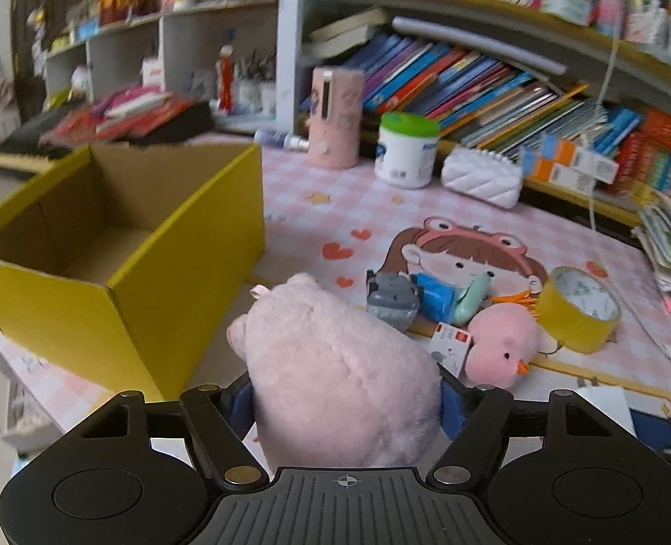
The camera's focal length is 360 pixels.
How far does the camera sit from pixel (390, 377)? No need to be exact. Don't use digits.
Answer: one hundred eight millimetres
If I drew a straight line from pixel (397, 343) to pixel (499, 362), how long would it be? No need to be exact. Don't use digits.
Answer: one hundred fifty-five millimetres
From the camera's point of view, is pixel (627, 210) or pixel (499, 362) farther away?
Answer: pixel (627, 210)
